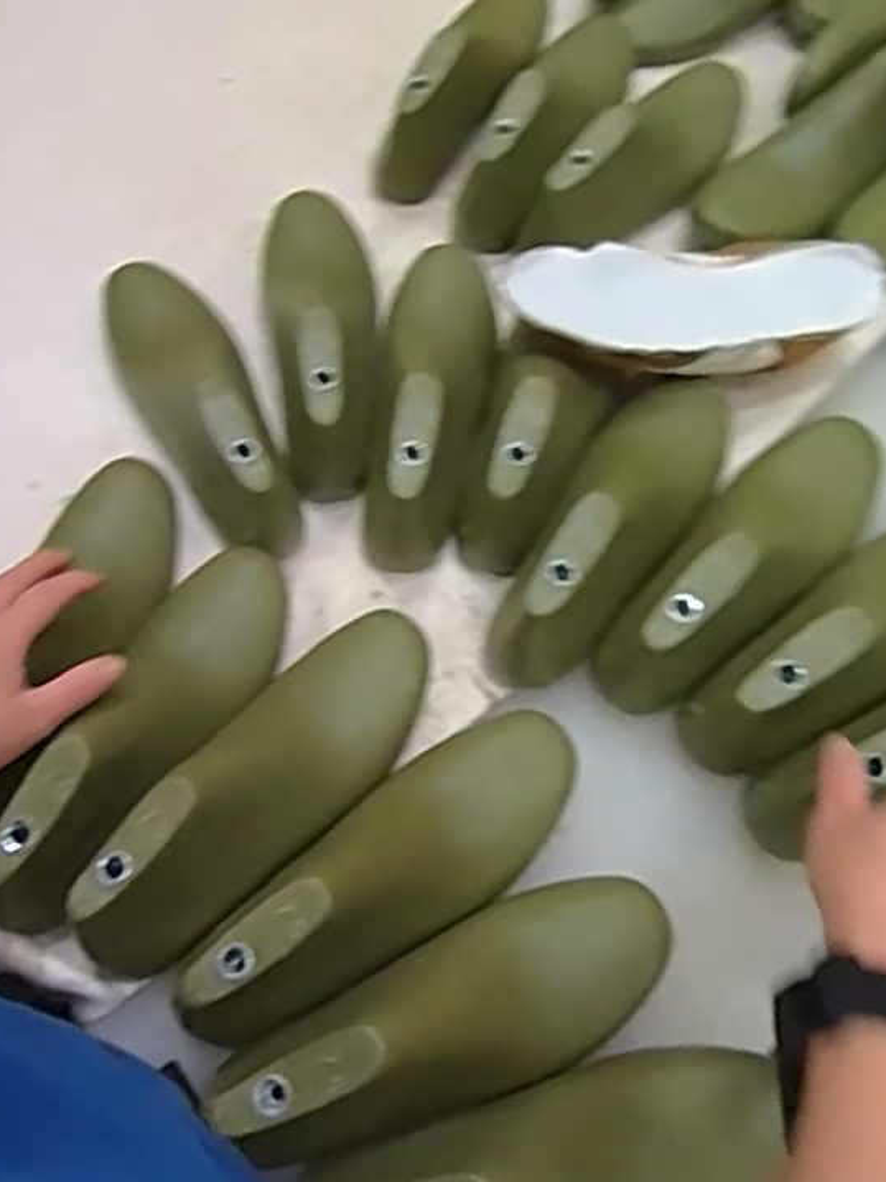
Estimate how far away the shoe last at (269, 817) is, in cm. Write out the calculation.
Opposite edges: (82, 946), (426, 641)
Physical size ≈ 24.6 cm
Apparent size = √((426 − 82)² + (946 − 641)²) = 460 px
Focal length ≈ 1000 px
Depth = focal length × physical size ÷ apparent size = 1000 × 24.6 ÷ 460 = 53.5 cm
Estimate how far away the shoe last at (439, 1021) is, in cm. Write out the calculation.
Opposite edges: (241, 1147), (664, 906)
Physical size ≈ 23.5 cm
Apparent size = √((664 − 241)² + (1147 − 906)²) = 487 px
Depth = focal length × physical size ÷ apparent size = 1000 × 23.5 ÷ 487 = 48.3 cm
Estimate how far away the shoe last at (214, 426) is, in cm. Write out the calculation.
Opposite edges: (130, 262), (280, 557)
Physical size ≈ 21.4 cm
Apparent size = √((280 − 130)² + (557 − 262)²) = 331 px
Depth = focal length × physical size ÷ apparent size = 1000 × 21.4 ÷ 331 = 64.7 cm
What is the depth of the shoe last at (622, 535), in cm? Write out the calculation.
Opposite edges: (716, 386), (497, 678)
Physical size ≈ 22.1 cm
Apparent size = √((716 − 497)² + (678 − 386)²) = 365 px
Depth = focal length × physical size ÷ apparent size = 1000 × 22.1 ÷ 365 = 60.5 cm
